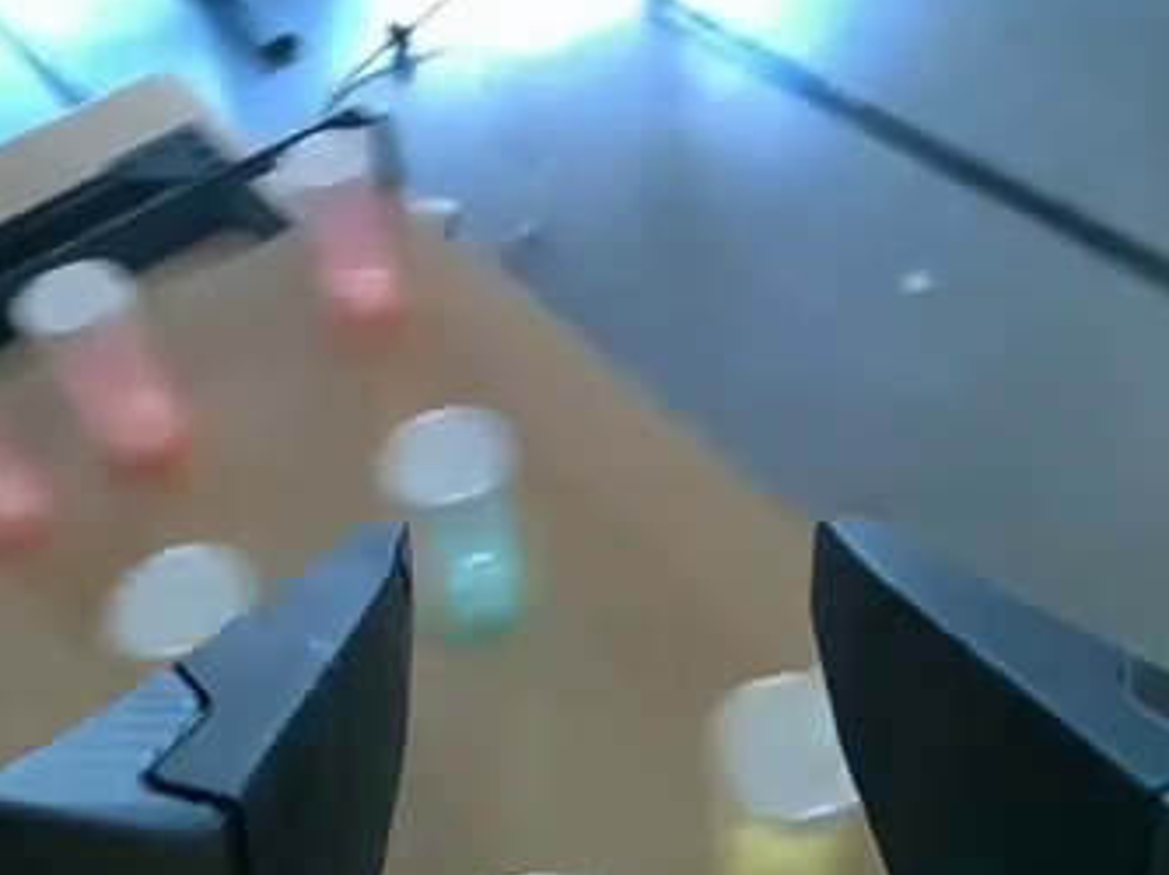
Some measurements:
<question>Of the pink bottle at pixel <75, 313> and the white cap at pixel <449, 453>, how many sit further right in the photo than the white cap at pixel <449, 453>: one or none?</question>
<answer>none</answer>
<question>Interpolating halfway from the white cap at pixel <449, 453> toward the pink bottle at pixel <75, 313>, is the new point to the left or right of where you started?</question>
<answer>left</answer>
